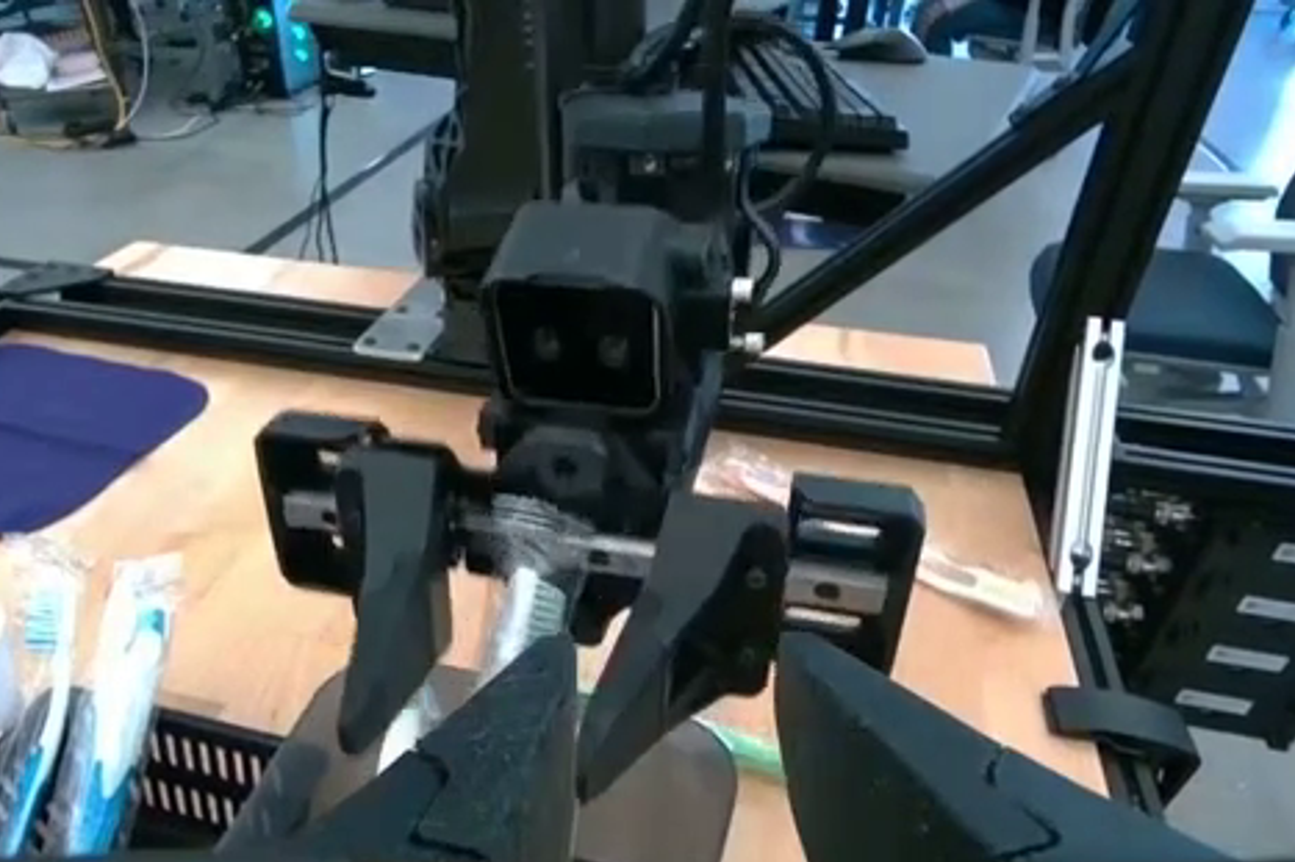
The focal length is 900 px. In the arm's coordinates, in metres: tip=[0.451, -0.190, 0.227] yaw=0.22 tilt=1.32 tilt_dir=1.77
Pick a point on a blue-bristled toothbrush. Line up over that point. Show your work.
Blue-bristled toothbrush: pixel (54, 600)
Spot straight below the gripper: below the picture
Offset right in the picture: about -0.193 m
Offset up in the picture: about 0.171 m
Picture right, in the arm's axes = (cos(yaw), sin(yaw)) = (cos(0.22), sin(0.22)) = (0.976, 0.218)
Picture up, in the arm's axes = (-sin(yaw), cos(yaw)) = (-0.218, 0.976)
Move = offset right * picture right + offset up * picture up = -0.193 * (0.976, 0.218) + 0.171 * (-0.218, 0.976) = (-0.226, 0.125) m
Goal = tip + move = (0.451, -0.190) + (-0.226, 0.125) = (0.225, -0.065) m
Distance to move = sqrt((-0.226)^2 + 0.125^2) = 0.258 m
Lined up before the move (within 0.02 m)? 0.258 >= 0.02, so no
